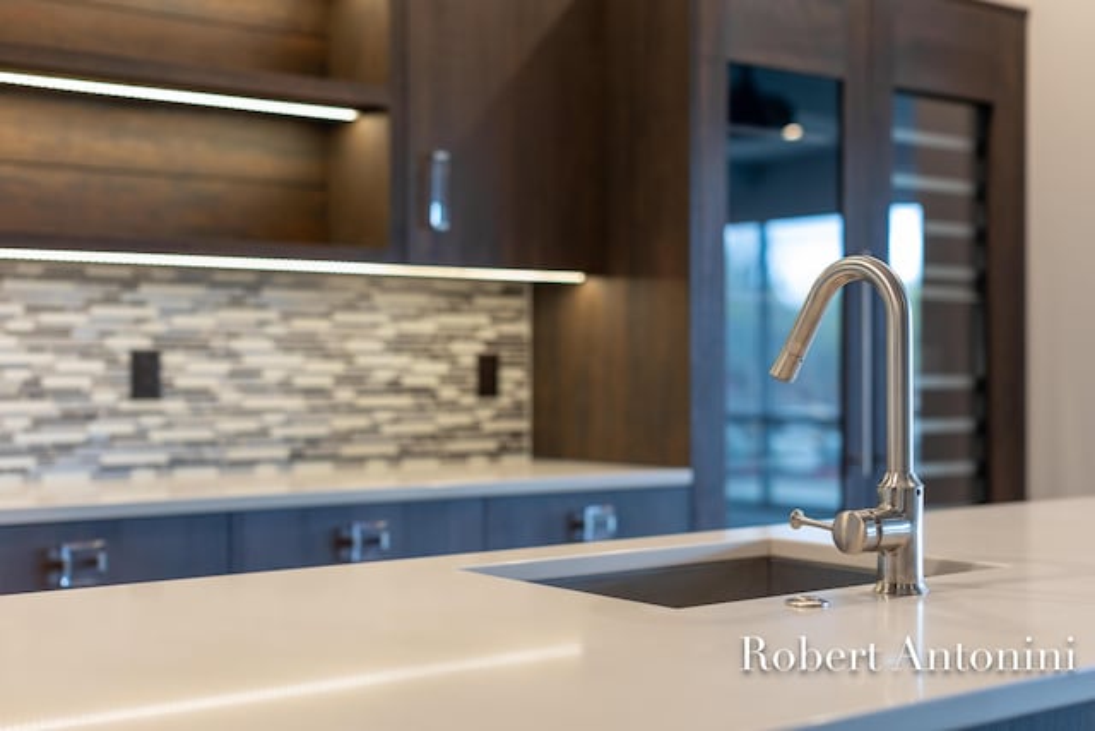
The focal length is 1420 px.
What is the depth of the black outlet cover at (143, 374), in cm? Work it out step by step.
Opposite edges: (145, 349), (145, 399)
Physical span ≈ 12.5 cm
Apparent span = 399 - 349 = 50 px
Depth = focal length × physical span / apparent span = 1420 × 12.5 / 50 = 355.0 cm
